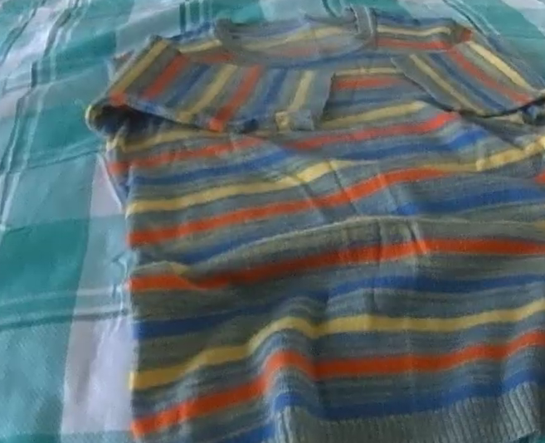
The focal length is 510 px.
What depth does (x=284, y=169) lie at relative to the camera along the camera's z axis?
1.223ft

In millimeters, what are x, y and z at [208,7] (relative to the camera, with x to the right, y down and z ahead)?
(-67, -266, 584)

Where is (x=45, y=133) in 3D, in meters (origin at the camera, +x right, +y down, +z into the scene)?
(-0.204, -0.090, 0.437)

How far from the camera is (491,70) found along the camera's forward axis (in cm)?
46.8

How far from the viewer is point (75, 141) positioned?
0.425m

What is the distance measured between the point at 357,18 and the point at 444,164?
248mm

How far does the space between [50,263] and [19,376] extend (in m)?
0.090

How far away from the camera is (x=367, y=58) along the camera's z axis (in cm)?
48.9

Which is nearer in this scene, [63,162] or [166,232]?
[166,232]

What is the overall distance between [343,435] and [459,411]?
0.064 m

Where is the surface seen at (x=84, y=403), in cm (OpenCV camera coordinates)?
(-10.3, 9.7, 25.2)

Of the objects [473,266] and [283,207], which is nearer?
[473,266]

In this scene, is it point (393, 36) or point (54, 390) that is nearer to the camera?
point (54, 390)

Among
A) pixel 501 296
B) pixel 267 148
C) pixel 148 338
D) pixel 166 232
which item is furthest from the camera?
pixel 267 148

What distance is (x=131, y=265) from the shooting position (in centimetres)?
31.8

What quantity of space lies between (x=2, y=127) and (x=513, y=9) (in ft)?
2.098

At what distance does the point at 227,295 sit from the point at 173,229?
0.079m

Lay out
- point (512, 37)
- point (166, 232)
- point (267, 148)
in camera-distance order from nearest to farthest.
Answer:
point (166, 232) → point (267, 148) → point (512, 37)

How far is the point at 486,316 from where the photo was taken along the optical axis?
0.279 meters

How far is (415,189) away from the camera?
1.135 ft

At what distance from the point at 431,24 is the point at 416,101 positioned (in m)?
0.175

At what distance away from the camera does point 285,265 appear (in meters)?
0.294

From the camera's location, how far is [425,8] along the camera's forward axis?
1.930 feet
